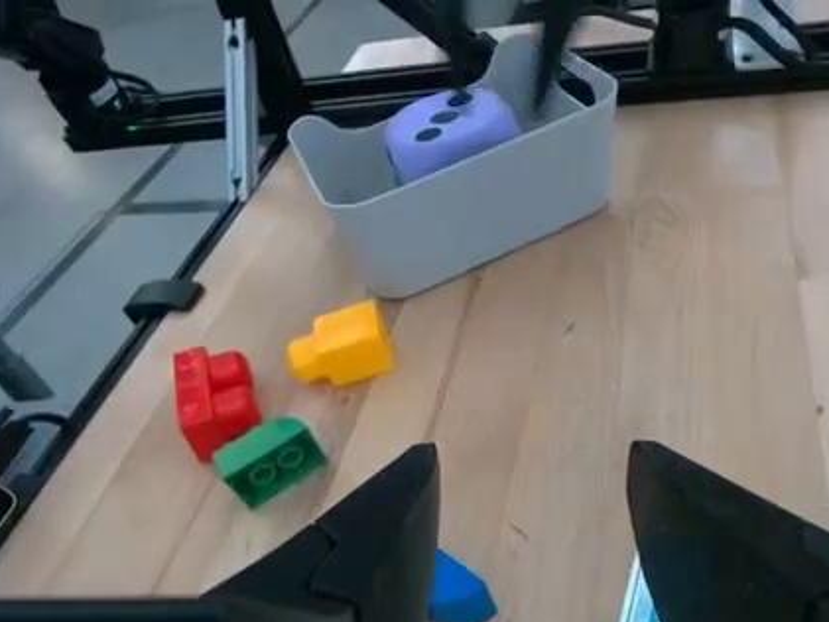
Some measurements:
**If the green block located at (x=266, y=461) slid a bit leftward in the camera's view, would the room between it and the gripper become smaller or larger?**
Larger.

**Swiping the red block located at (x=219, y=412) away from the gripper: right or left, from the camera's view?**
Left.

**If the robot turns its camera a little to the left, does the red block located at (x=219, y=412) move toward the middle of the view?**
Yes.

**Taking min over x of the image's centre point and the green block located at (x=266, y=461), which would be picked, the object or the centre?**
The object.

